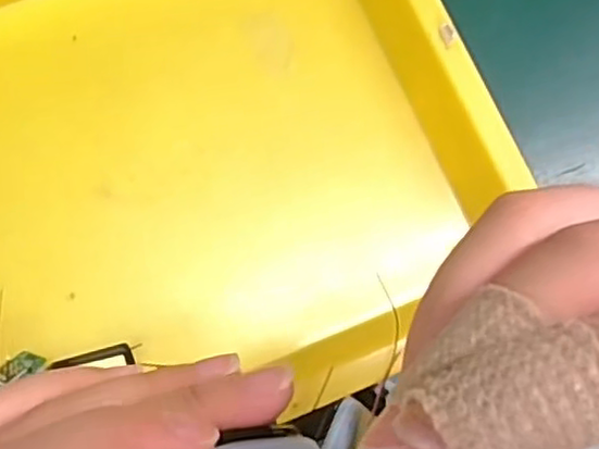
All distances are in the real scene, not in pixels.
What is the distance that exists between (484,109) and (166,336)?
18.0 cm

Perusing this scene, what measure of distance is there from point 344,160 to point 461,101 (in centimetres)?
6.1

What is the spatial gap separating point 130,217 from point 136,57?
0.272 ft

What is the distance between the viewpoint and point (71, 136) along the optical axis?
13.58 inches

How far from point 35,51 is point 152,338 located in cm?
15.6

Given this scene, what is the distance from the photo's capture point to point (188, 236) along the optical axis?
1.124 feet

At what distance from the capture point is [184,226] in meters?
0.343

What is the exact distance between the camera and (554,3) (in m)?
0.397

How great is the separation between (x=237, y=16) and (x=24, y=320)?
184 millimetres

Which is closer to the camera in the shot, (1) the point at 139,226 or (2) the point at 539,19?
(1) the point at 139,226

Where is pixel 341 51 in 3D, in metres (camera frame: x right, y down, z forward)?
(0.020, -0.088, 0.370)

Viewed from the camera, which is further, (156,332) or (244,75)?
(244,75)

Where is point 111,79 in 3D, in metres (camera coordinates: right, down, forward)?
(-0.095, -0.073, 0.352)

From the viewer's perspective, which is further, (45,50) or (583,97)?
(583,97)

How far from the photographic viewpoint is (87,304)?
32.5cm

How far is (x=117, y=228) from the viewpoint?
0.338 meters

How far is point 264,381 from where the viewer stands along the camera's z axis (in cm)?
14.8

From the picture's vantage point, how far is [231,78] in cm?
36.3

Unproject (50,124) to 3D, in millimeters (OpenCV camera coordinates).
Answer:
(-124, -50, 344)

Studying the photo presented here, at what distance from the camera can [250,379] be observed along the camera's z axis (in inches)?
5.84

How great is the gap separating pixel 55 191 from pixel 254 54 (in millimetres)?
122
